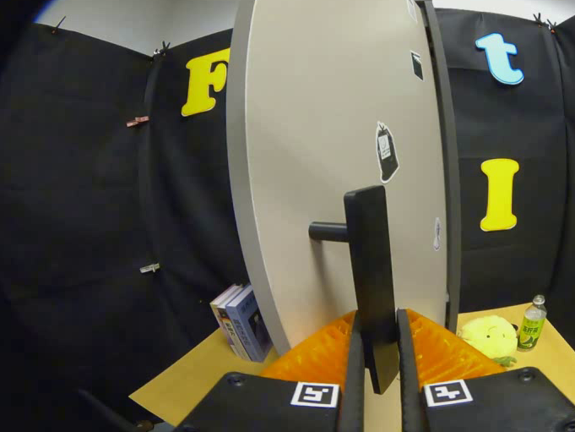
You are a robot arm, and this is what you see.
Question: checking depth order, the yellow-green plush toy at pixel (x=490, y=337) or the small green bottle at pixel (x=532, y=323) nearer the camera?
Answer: small green bottle

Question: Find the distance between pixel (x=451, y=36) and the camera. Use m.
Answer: 0.701

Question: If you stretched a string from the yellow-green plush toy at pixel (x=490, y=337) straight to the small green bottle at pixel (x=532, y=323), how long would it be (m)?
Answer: 0.132

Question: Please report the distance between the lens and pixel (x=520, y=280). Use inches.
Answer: 32.7

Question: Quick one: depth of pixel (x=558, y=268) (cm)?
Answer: 76.1

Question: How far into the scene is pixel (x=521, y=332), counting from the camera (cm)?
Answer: 45.4

